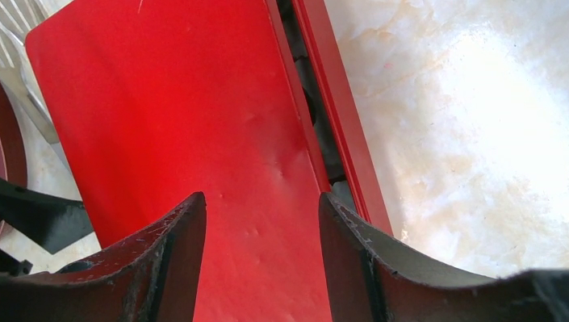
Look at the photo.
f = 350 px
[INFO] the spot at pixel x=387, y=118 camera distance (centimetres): 24
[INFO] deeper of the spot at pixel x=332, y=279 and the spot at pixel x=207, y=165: spot at pixel x=207, y=165
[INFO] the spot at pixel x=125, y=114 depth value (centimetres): 22
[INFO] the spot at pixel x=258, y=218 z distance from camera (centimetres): 21
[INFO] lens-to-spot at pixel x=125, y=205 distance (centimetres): 24
